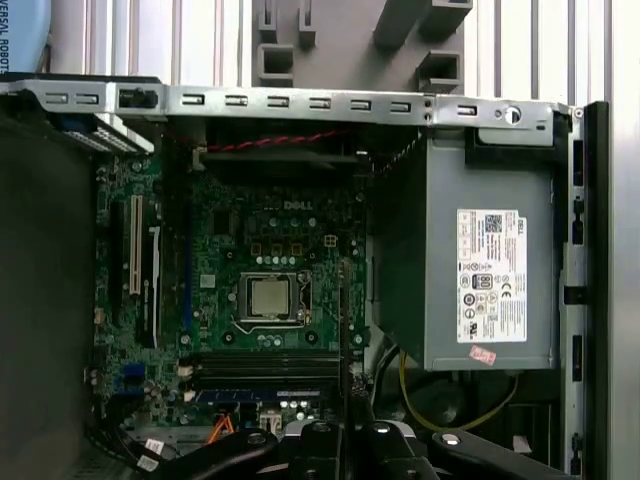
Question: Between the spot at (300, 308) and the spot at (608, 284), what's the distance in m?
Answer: 0.231

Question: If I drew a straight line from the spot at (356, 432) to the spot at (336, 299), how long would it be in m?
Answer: 0.247

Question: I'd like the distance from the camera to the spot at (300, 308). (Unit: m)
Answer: 0.362

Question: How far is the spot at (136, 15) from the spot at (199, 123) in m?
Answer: 0.238

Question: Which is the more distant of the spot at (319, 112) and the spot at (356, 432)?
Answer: spot at (319, 112)

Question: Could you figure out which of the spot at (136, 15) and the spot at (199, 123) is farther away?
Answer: spot at (136, 15)

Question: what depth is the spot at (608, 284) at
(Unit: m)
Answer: 0.219

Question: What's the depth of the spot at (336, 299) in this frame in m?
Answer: 0.367

